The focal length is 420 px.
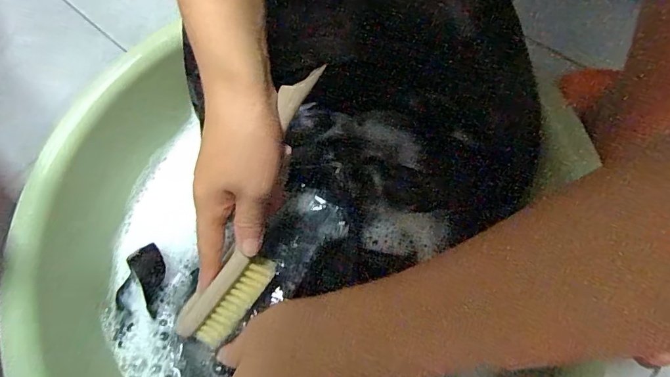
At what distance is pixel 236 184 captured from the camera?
0.861 feet

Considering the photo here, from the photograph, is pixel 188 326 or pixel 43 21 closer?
pixel 188 326

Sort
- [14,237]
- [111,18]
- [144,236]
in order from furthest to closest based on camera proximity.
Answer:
[111,18]
[144,236]
[14,237]

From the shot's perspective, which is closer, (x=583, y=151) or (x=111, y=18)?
(x=583, y=151)

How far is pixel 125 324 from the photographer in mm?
321

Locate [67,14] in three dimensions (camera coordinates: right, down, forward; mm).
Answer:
(-392, -255, 611)

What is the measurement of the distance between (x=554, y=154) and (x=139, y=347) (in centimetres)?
32.9

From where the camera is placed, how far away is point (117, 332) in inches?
12.55

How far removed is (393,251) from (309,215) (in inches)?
2.87

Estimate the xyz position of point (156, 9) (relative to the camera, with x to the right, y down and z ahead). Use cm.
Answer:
(-24.5, -24.5, 57.2)

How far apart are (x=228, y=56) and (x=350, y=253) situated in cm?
17.3

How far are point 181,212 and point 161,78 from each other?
122 millimetres

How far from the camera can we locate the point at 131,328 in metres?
0.321

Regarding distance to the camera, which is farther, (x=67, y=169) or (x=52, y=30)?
(x=52, y=30)

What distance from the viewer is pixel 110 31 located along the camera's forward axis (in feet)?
1.824

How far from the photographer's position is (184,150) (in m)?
0.399

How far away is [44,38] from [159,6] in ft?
0.573

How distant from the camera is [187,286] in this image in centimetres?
34.2

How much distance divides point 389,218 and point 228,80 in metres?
0.164

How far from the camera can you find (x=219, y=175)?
0.264 metres

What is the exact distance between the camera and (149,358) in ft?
1.034

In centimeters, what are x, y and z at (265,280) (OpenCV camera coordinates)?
(-5.2, 6.9, 31.3)

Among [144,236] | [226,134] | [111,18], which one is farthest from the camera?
[111,18]
